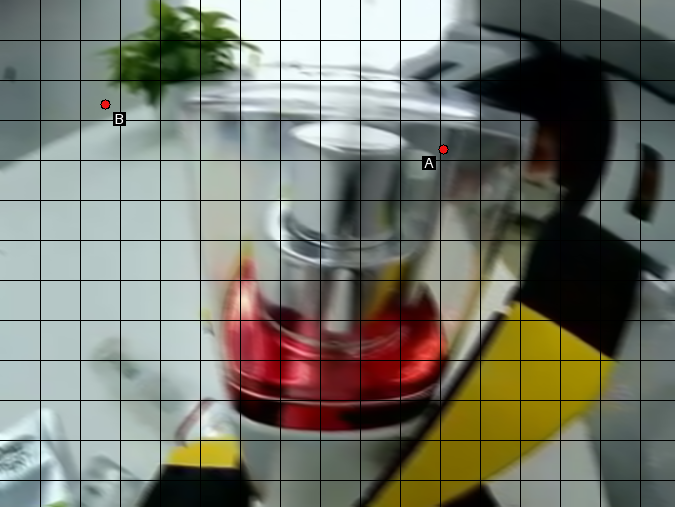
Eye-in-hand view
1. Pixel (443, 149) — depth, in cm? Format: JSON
{"result_cm": 4.5}
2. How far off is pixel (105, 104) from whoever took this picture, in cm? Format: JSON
{"result_cm": 185.3}
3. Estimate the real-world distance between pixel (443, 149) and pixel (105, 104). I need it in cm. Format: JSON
{"result_cm": 266.3}
